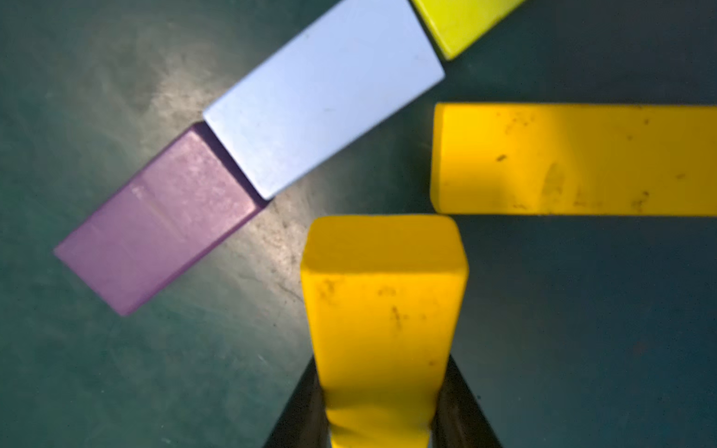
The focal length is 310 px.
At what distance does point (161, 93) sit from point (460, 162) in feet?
0.301

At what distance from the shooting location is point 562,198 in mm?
87

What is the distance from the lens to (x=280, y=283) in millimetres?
116

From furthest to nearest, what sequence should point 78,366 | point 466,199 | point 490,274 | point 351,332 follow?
point 78,366 → point 490,274 → point 466,199 → point 351,332

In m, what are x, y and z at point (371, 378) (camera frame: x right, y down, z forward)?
(0.003, 0.034, 0.077)

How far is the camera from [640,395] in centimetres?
12.6

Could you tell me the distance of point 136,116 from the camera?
98mm

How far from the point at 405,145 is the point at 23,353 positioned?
0.166m

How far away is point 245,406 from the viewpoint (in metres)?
0.136

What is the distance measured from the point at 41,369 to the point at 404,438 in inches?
5.74

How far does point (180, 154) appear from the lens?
0.088 meters

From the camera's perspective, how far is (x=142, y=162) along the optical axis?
103 mm

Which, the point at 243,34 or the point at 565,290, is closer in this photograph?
the point at 243,34

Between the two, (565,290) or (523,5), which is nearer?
(523,5)

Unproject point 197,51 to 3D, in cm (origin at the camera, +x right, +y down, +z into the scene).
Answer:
(-4.7, -4.8, 9.1)

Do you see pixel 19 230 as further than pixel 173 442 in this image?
No

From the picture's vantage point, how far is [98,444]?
147 mm

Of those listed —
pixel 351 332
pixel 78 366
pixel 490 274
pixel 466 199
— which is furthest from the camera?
pixel 78 366

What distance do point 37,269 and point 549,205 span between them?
0.175 meters

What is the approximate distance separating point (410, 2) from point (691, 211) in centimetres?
9.8

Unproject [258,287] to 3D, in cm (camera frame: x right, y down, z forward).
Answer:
(-3.6, 2.1, 11.7)

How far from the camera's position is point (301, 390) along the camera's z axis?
0.081 metres

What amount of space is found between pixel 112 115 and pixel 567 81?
141mm
